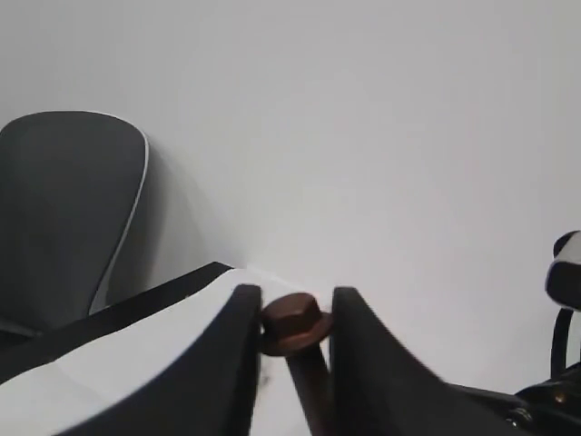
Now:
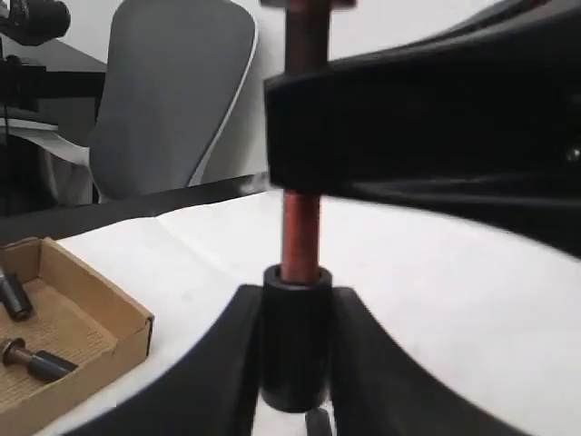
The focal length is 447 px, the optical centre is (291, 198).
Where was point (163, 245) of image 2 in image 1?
[64, 395]
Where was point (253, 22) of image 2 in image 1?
[142, 142]
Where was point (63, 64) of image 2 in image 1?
out of view
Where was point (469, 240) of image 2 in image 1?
hidden
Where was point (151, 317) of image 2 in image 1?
out of view
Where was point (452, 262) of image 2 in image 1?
hidden
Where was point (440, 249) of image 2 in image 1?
hidden
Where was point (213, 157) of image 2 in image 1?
[117, 267]
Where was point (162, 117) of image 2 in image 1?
[58, 238]
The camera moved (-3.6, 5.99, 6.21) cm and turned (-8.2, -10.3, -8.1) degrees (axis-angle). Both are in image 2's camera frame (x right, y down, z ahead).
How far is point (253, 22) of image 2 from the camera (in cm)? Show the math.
Same point in image 1: (142, 142)
Lens distortion: small
With the camera's turn undone = (142, 142) rotated by (8.2, 10.3, 8.1) degrees = (237, 64)
Disparity in y = 64 - 22 = 42 px
Pixels from centre = 64 - 198 = -134 px
Depth = (focal length * move down - pixels from centre * move ahead) / disparity = (447 * 5.99 - (-134) * 6.21) / 42 = (2677.53 - (-832.14)) / 42 = 3509.67 / 42 = 83.6 cm
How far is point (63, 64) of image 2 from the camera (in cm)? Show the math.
Same point in image 1: out of view, so can't triangulate
Depth by eye ≈ 123.1 cm
